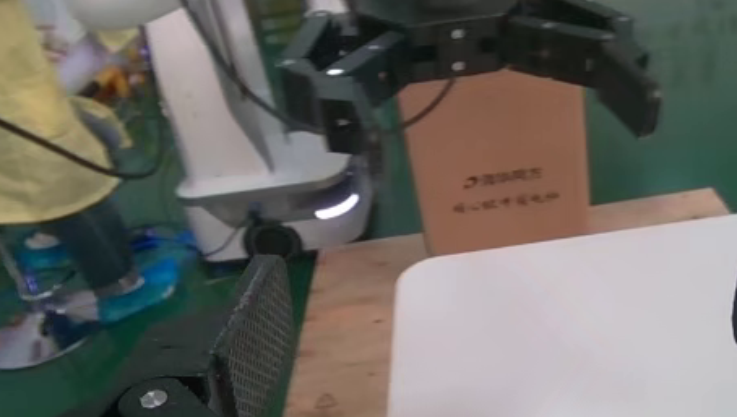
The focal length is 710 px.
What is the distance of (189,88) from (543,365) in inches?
62.27

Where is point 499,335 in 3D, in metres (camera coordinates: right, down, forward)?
(0.130, 0.126, 0.688)

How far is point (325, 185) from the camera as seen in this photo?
208.4 centimetres

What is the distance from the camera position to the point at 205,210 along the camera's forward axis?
2196mm

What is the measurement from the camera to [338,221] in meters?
2.197

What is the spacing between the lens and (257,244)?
2.202 m

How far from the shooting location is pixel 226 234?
2281 mm

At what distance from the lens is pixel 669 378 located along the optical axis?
601mm

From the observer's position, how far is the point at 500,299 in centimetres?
73.9

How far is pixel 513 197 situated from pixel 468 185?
0.342ft

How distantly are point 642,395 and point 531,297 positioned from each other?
0.171 meters

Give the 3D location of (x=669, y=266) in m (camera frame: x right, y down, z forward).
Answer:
(0.330, 0.064, 0.738)

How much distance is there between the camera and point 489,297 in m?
0.741

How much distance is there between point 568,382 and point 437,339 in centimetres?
14.0

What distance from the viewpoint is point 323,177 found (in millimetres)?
2061

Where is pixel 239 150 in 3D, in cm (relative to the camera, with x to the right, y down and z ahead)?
(-35.8, -16.4, 209.9)
